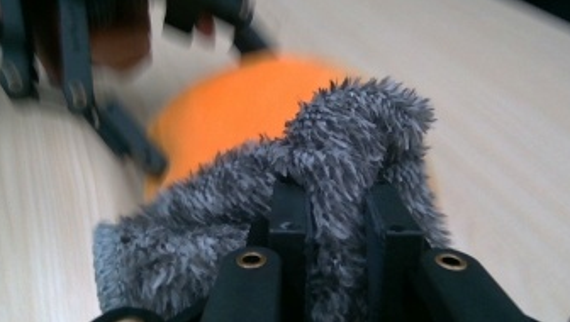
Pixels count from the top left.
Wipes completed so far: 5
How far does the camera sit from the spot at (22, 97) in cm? 14.6
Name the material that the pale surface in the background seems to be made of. Light wood or wood laminate
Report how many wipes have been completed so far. 5 wipes have been completed so far.
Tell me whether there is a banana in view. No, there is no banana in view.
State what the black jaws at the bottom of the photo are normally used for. Gripping and holding objects
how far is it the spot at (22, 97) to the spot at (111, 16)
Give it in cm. 6.1
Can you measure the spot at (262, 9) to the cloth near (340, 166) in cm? 37.8
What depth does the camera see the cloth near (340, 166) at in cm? 8.4
